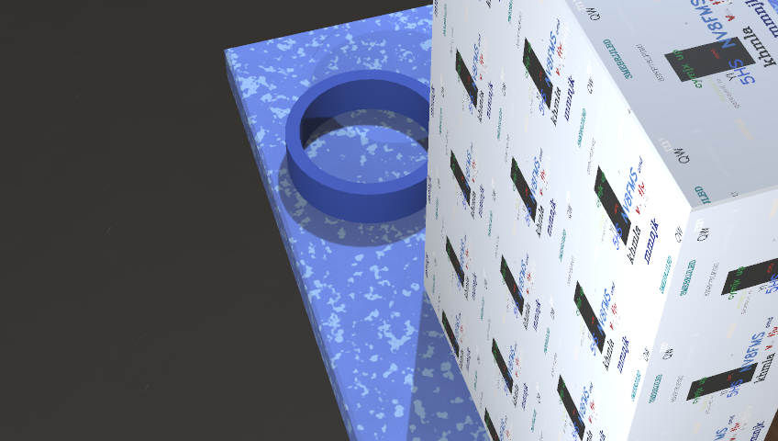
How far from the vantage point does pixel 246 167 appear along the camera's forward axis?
1.925 m

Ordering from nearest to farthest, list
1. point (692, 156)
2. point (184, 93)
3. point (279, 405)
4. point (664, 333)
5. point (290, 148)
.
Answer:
point (692, 156), point (664, 333), point (290, 148), point (279, 405), point (184, 93)

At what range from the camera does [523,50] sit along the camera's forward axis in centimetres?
44.4

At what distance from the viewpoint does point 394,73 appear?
0.749 m

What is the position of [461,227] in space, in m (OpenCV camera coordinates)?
(0.031, 0.003, 0.582)

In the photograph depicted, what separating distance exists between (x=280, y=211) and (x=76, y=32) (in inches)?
58.04

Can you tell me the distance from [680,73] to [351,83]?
1.258ft

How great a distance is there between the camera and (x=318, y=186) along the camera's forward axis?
27.67 inches

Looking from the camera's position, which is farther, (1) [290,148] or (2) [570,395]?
(1) [290,148]

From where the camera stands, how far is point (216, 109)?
6.549ft

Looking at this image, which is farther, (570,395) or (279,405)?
(279,405)

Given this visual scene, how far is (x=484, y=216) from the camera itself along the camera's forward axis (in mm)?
540

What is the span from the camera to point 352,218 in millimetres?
711

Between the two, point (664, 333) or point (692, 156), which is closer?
point (692, 156)

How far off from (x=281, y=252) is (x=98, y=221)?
0.262 m

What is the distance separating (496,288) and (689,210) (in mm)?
206

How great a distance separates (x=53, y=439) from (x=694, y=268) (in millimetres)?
1395

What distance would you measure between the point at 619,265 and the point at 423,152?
1.130ft

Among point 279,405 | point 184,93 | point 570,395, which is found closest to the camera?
point 570,395

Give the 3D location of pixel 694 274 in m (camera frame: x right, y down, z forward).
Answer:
(0.085, 0.015, 0.374)

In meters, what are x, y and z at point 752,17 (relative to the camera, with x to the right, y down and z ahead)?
(0.107, -0.059, 0.394)

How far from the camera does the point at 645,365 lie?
40.8cm

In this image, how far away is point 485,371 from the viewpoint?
604mm
